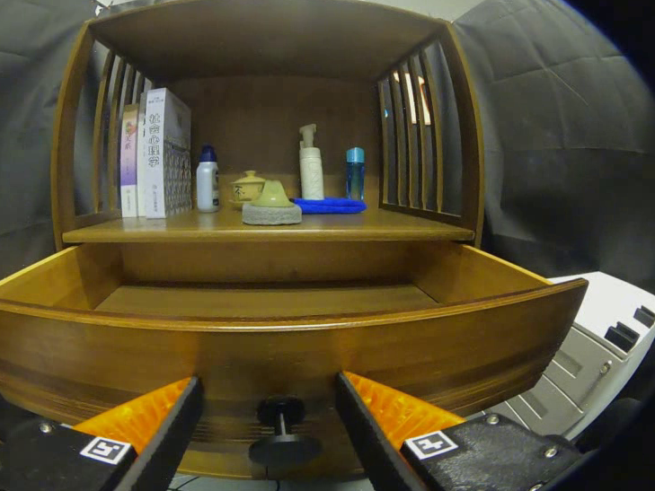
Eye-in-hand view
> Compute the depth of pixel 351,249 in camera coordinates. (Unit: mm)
about 455 millimetres
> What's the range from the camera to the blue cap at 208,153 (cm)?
about 46.2 centimetres
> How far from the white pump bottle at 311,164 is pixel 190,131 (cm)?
about 26.2 centimetres
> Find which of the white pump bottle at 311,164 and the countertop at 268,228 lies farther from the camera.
the white pump bottle
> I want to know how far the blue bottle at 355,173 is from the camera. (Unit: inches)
about 22.0 inches
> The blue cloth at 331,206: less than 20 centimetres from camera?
no
